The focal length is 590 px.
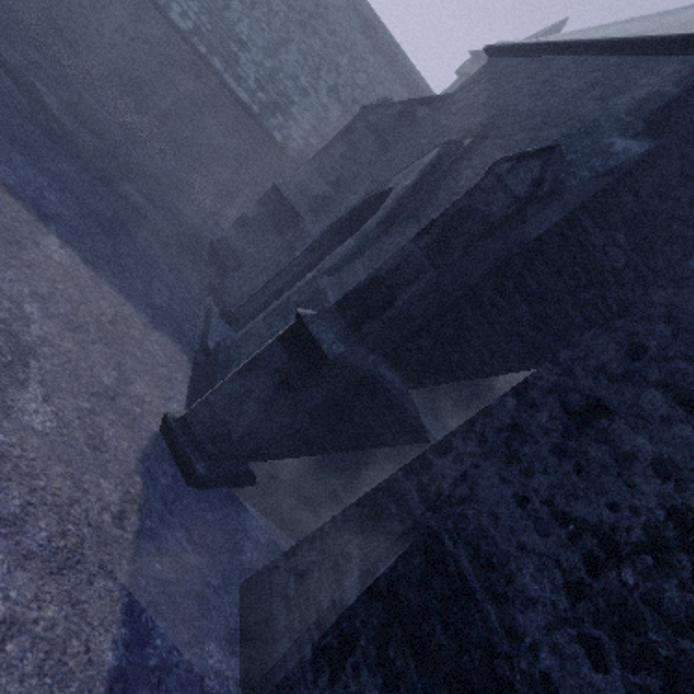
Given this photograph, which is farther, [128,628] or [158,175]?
[158,175]

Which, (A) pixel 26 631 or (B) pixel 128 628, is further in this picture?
(B) pixel 128 628

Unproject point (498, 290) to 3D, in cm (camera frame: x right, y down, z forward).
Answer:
(180, -71, 755)

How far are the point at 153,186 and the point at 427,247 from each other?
34.0 feet

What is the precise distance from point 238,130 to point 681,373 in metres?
17.9

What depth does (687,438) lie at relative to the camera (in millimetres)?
4434

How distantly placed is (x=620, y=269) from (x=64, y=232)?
7682mm

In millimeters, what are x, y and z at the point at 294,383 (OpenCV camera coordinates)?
(-612, 391, 6531)

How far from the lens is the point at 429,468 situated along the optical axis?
19.3 ft

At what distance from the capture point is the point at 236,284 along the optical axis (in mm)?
12629

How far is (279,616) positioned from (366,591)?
3.49 feet

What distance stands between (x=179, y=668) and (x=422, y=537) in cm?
235

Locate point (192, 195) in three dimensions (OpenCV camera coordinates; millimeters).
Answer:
(-4659, -4517, 17092)

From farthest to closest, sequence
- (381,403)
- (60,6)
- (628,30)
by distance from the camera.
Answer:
(60,6), (628,30), (381,403)

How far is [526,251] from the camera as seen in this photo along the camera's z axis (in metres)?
7.38

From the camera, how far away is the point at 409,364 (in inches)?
308

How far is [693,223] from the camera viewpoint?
7.63 m

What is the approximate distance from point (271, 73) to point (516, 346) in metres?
16.3

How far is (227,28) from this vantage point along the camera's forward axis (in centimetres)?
1930

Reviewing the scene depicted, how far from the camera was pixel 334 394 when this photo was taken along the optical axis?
7510 mm

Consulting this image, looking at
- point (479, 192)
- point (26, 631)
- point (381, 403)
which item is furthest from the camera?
point (381, 403)

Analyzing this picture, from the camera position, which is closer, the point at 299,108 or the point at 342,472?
the point at 342,472

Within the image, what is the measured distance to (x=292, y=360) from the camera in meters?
6.57
